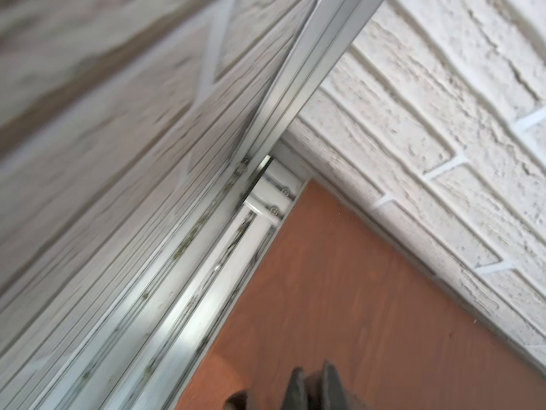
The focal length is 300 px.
* **the spot at pixel <248, 152> depth value:** 348 mm.
* **more distant of the spot at pixel <234, 296> / the spot at pixel <515, 390>:** The spot at pixel <515, 390>.
* **range the spot at pixel <234, 296> to the spot at pixel <515, 390>:** 462 mm.
* **the spot at pixel <503, 176> z distance from camera:** 251 mm.
* **the spot at pixel <456, 377> z-depth:** 382 mm.
* **the spot at pixel <250, 120> depth from viewpoint:** 307 mm.
* **the spot at pixel <121, 348> distance to camera:** 294 mm.
